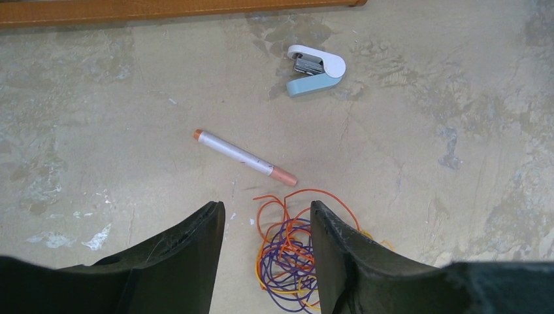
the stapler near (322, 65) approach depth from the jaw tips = 8.2 in
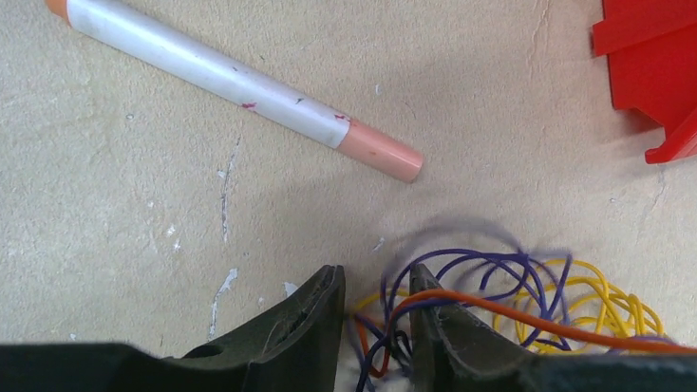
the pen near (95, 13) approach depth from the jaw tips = 1.4 in
